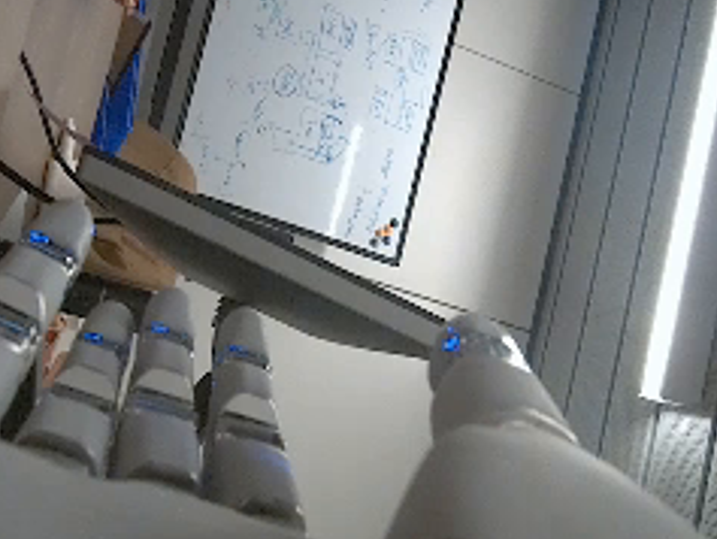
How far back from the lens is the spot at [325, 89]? ~2.144 m
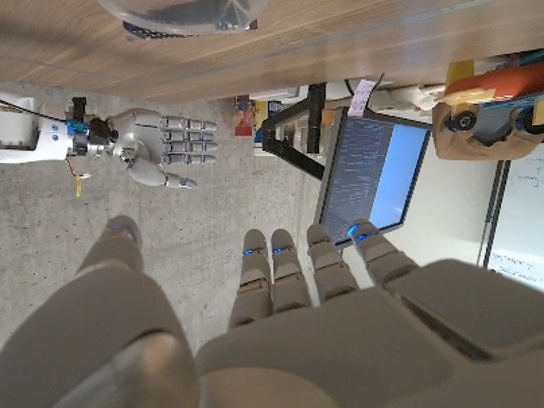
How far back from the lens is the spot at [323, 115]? ~1.152 m
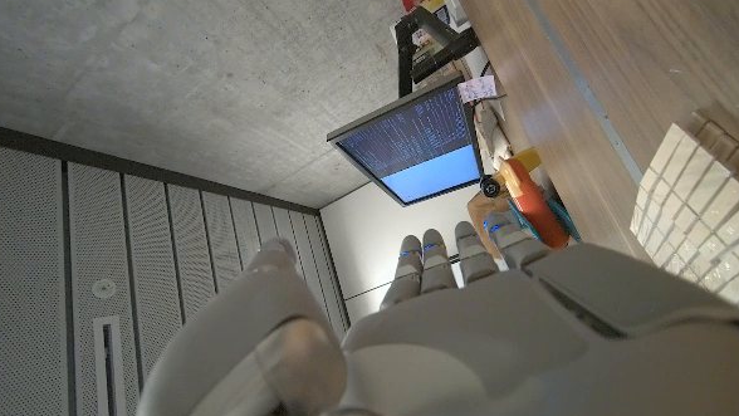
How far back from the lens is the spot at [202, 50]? ~1.074 m
